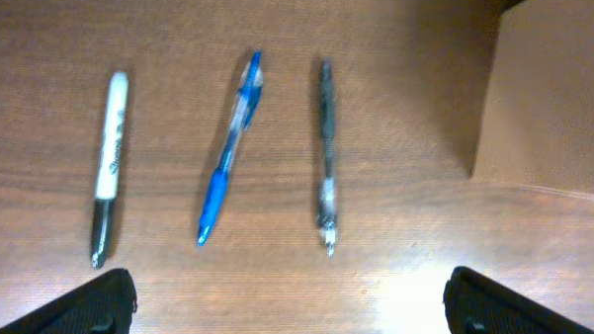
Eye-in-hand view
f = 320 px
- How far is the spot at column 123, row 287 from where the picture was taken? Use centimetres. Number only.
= 8.9
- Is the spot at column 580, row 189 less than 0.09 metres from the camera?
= No.
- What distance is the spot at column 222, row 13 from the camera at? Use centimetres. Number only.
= 23.1
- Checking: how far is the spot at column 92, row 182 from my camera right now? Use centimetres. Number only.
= 22.5
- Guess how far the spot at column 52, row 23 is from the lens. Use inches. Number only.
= 8.6
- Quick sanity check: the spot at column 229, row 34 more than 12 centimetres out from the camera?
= Yes.
